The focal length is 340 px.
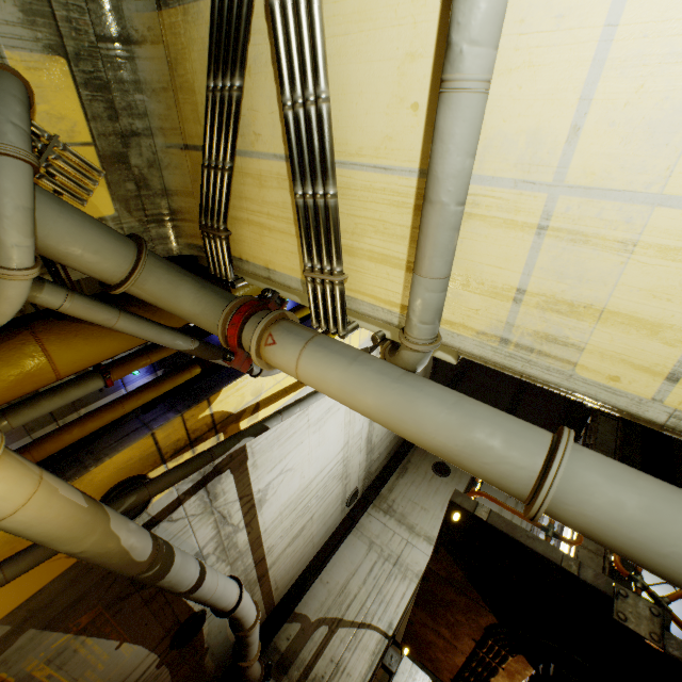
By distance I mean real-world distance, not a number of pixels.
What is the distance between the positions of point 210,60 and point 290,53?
36.4 inches

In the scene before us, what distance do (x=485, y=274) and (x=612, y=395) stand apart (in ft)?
3.52

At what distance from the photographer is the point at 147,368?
5.06 meters

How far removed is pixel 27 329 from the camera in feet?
11.0

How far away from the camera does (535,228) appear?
1.98 m

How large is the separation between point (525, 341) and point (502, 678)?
24.0 feet

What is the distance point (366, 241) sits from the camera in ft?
8.93

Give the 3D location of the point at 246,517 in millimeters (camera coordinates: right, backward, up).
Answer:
(-2164, -7824, -4047)

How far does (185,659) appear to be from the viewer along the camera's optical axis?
7.85 metres

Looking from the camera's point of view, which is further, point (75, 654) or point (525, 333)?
point (75, 654)

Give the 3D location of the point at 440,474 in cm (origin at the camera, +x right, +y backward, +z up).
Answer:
(451, -1544, -605)

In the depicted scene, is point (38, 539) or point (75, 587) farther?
point (75, 587)

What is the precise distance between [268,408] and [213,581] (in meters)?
2.97

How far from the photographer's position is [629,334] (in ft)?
6.31

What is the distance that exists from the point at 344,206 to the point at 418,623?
848 centimetres

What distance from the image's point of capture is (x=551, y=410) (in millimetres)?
19203

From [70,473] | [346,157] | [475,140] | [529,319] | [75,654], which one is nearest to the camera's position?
[475,140]

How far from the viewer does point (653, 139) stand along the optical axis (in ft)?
5.09

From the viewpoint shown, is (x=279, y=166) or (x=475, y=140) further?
(x=279, y=166)

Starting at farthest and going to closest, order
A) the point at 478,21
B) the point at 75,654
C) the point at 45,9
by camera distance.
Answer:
the point at 75,654 → the point at 45,9 → the point at 478,21

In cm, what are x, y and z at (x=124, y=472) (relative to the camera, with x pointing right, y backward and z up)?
(-308, -484, -187)

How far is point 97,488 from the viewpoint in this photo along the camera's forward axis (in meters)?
4.60

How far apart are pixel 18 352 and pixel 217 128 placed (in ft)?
9.23
